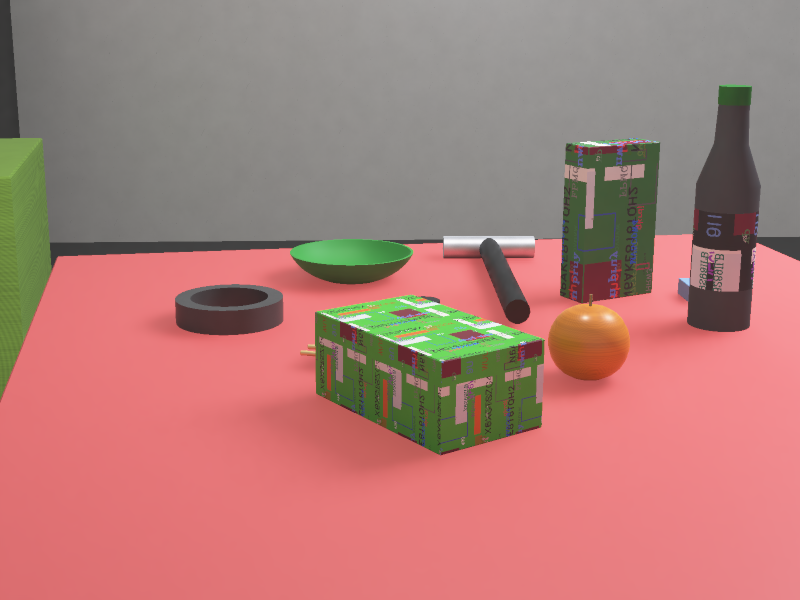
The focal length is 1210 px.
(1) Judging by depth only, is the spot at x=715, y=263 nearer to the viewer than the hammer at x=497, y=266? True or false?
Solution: True
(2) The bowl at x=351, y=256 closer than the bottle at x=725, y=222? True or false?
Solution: False
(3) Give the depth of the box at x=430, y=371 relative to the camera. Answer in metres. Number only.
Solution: 0.84
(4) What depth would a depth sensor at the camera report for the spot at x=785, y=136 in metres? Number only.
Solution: 4.65
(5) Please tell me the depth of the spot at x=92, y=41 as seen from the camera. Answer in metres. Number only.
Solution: 4.41
